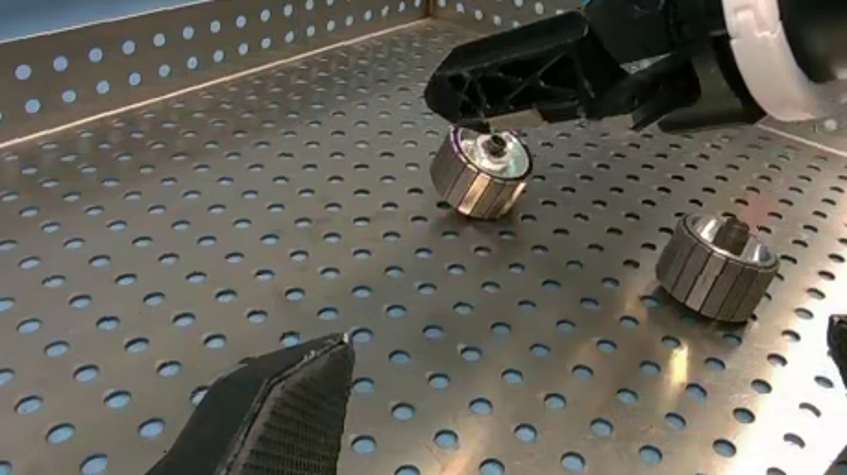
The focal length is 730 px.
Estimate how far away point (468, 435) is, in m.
0.21
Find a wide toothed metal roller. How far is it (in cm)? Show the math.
Position in the image: (478, 170)
Edge pixels: (438, 149), (523, 192)
Size in the image = √((523 − 438)² + (192 − 149)²) = 95 px
Real size ≈ 3.8 cm
Depth = focal length × real size / size in the image = 730 × 3.8 / 95 = 29.2 cm
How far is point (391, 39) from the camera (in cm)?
46.0
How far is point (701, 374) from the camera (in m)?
0.24
